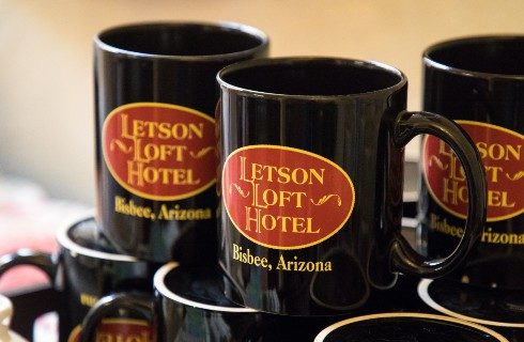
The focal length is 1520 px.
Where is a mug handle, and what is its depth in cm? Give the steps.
Location: (474, 192)
Edges: (440, 115), (442, 274)
Apparent span = sqrt((442 - 440)^2 + (274 - 115)^2) = 159 px
Actual span: about 6.8 cm
Distance = focal length * actual span / apparent span = 1520 * 6.8 / 159 = 65.0 cm
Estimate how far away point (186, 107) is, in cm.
69.6
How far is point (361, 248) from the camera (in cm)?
66.1
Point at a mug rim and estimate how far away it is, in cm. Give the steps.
Location: (304, 60)
Edges: (216, 77), (404, 77)
Apparent span = 404 - 216 = 188 px
Actual span: about 8.3 cm
Distance = focal length * actual span / apparent span = 1520 * 8.3 / 188 = 67.1 cm
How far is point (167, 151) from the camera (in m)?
0.702
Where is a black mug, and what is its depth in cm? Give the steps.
Location: (322, 184)
Edges: (318, 58), (328, 312)
Apparent span = sqrt((328 - 318)^2 + (312 - 58)^2) = 254 px
Actual span: about 11.0 cm
Distance = focal length * actual span / apparent span = 1520 * 11.0 / 254 = 65.8 cm
